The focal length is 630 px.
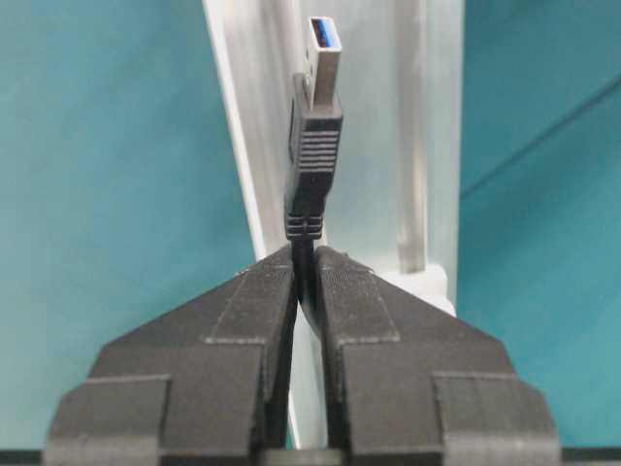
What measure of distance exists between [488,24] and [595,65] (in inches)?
1.50

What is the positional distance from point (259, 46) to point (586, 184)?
0.118 metres

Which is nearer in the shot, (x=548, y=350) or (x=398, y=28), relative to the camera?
(x=398, y=28)

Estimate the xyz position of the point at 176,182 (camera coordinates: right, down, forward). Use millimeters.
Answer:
(-38, -18, 184)

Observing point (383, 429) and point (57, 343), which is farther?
point (57, 343)

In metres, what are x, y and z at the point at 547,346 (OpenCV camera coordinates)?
(0.097, 0.042, 0.255)

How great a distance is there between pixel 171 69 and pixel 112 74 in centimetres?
1.5

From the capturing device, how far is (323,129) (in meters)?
0.129

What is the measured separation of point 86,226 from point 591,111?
157mm

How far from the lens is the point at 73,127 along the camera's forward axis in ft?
0.558

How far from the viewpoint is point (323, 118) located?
0.127 metres

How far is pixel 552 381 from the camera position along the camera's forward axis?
0.880ft

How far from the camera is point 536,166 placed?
203mm

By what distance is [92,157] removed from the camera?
0.176 m

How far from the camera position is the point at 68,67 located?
0.161 meters

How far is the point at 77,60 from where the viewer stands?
161 mm

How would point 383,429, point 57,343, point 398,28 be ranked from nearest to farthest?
point 383,429, point 398,28, point 57,343

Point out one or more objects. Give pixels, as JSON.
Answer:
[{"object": "USB cable", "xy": [312, 184]}]
